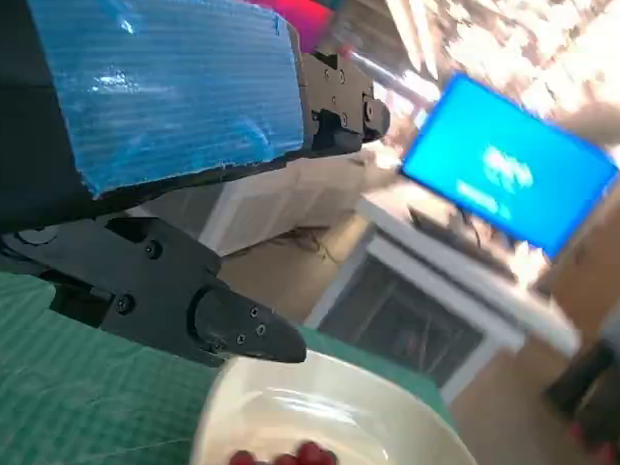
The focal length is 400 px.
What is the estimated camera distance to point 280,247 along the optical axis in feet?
8.627

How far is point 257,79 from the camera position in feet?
0.235

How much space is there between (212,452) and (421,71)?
4500 mm

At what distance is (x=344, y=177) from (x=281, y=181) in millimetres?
1130

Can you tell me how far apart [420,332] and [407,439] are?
4.554ft

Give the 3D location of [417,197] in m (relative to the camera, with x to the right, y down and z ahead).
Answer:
(0.489, -0.157, 1.808)

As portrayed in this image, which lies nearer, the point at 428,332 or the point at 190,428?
the point at 190,428

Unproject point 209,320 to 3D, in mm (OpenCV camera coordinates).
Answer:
(-26, 22, 102)

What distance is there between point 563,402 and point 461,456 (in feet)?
10.159

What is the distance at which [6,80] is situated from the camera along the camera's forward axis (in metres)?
0.048

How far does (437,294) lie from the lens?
1230 mm

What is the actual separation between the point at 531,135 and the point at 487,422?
5.400 ft

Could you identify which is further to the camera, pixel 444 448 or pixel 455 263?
pixel 455 263

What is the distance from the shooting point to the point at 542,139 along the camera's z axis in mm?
1256

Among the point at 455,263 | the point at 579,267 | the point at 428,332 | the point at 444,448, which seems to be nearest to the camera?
the point at 444,448

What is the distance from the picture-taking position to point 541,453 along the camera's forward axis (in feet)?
7.175

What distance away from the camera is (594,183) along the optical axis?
1.249 meters

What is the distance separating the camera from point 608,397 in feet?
8.170

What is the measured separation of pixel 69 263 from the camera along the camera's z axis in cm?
7.4

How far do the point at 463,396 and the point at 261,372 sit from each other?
234.5cm

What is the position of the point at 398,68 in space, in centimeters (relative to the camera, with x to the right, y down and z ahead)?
(93.5, -173.0, 420.2)

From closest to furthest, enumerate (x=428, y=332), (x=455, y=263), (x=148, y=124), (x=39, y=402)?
(x=148, y=124)
(x=39, y=402)
(x=455, y=263)
(x=428, y=332)

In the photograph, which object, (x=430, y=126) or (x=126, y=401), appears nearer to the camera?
(x=126, y=401)
